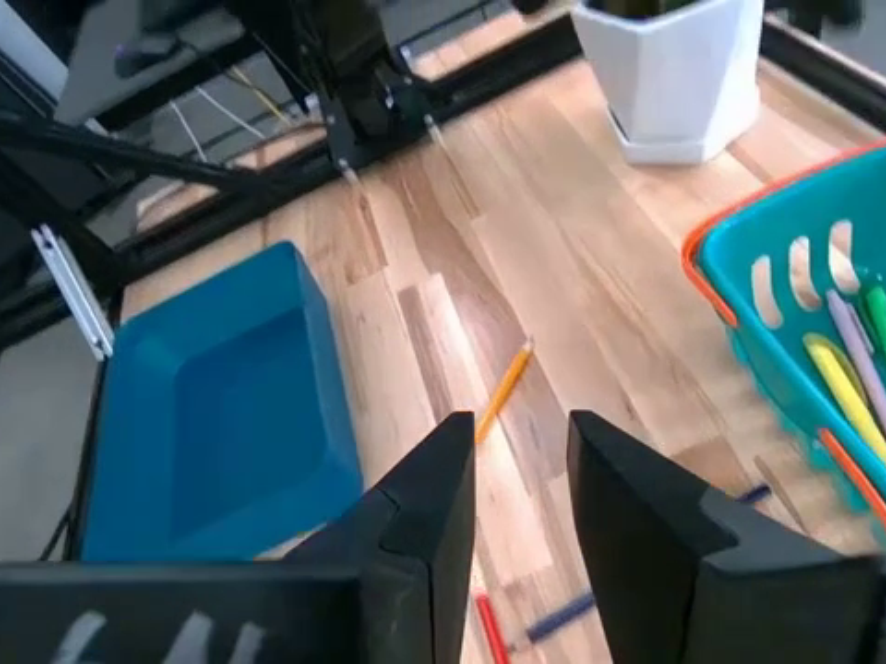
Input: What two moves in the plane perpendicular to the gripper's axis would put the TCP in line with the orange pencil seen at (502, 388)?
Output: It's 0.013 meters right and 0.139 meters down in the gripper's frame.
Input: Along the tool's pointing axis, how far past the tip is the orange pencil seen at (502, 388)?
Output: It's 0.305 meters.
